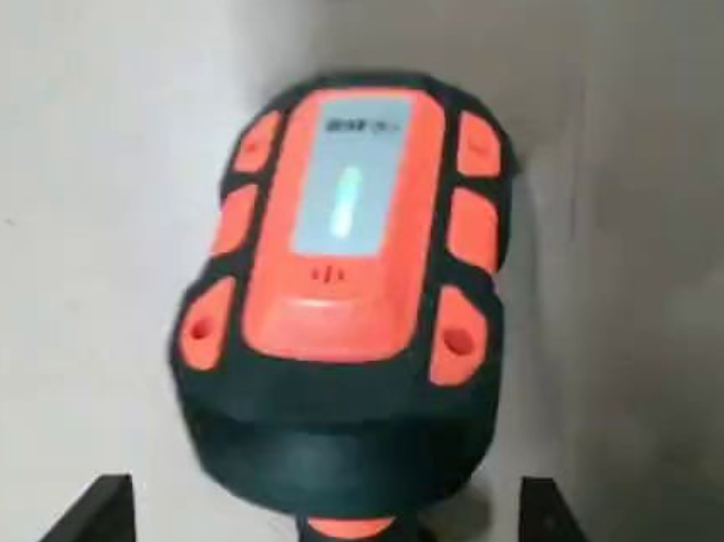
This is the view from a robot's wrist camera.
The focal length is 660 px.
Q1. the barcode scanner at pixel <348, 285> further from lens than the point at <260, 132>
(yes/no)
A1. No.

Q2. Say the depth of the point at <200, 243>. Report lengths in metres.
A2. 0.211 metres.

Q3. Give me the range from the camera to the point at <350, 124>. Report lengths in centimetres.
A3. 14.1 centimetres.

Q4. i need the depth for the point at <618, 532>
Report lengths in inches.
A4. 9.5 inches.

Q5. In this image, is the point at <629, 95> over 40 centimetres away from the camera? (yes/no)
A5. No.

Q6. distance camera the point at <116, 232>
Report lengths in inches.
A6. 8.4 inches.

